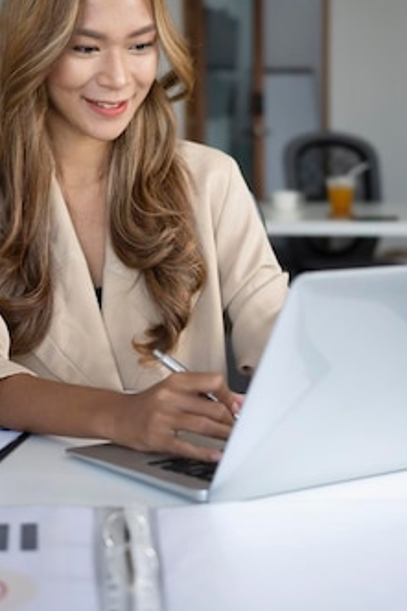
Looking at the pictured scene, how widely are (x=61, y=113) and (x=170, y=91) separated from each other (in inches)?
8.0

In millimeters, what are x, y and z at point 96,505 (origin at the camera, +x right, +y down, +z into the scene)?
(-83, 155, 1008)

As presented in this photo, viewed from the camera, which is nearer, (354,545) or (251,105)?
(354,545)

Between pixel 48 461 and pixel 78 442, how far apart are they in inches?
3.2

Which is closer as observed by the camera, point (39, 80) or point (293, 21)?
point (39, 80)

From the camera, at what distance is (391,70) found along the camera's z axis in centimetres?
721

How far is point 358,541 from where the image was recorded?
2.84 feet

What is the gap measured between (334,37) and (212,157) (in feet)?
18.7

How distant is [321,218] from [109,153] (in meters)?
2.41

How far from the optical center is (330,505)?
3.17 ft

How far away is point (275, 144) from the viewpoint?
9265mm

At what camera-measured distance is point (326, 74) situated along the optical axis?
7269mm

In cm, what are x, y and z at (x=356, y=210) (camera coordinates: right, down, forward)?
(52, -32, 437)

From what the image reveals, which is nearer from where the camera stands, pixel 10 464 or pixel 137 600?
pixel 137 600

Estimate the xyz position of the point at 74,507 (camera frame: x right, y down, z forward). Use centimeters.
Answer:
(-9, 15, 96)

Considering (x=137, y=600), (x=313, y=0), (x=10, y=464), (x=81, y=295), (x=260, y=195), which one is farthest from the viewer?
(x=313, y=0)

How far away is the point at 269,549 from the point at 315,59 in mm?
8686

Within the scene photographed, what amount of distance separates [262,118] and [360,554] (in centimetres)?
731

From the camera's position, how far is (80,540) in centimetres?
87

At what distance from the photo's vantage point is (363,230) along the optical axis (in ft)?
12.5

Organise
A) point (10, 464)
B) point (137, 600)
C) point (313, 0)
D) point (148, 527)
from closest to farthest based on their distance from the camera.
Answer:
point (137, 600)
point (148, 527)
point (10, 464)
point (313, 0)

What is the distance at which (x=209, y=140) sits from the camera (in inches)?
309

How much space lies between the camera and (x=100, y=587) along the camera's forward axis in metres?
0.77
